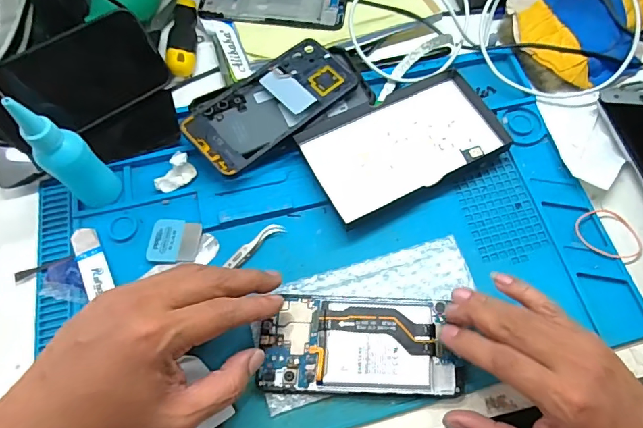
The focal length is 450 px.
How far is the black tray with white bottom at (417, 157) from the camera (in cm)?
42.5
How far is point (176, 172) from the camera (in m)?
0.40
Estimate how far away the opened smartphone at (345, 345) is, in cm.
34.8
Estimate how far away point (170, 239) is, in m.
0.39
